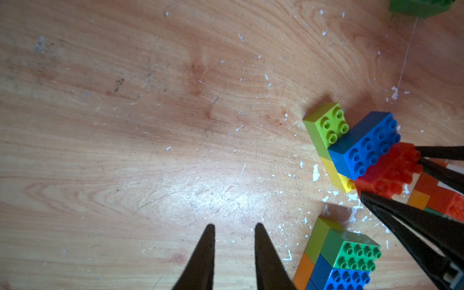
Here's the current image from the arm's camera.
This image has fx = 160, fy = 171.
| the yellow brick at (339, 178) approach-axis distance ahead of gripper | 0.082 m |
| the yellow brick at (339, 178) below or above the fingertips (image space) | above |
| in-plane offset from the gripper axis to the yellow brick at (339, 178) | 0.117 m right; 0.029 m down |
